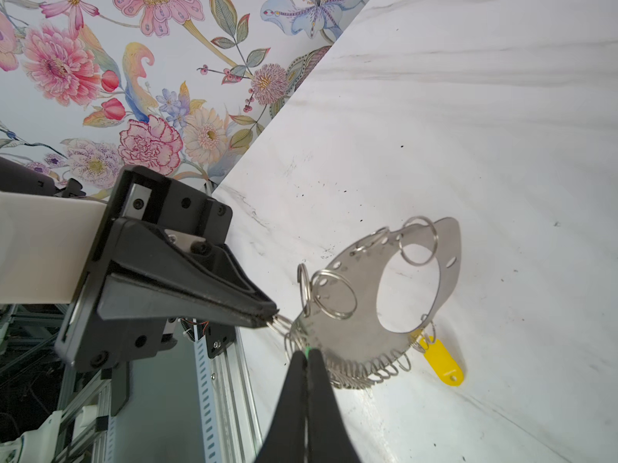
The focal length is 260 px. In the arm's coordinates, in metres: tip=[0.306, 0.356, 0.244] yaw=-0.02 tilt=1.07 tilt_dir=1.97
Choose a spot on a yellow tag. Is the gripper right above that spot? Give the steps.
Yellow tag: at (444, 365)
Going straight down, the gripper lands at: (436, 359)
Offset right in the picture ≈ 0.007 m
Offset up in the picture ≈ -0.005 m
Picture right, in the arm's axes = (cos(yaw), sin(yaw)) = (cos(-0.02), sin(-0.02)) = (1.000, -0.020)
Picture up, in the arm's axes = (-sin(yaw), cos(yaw)) = (0.020, 1.000)
Move = offset right * picture right + offset up * picture up = 0.007 * (1.000, -0.020) + (-0.005) * (0.020, 1.000) = (0.007, -0.005) m
New position = tip + move = (0.306, 0.356) + (0.007, -0.005) = (0.313, 0.351) m
Distance to move = sqrt(0.007^2 + (-0.005)^2) = 0.009 m
Lined up (within 0.02 m)? 0.009 < 0.02, so yes
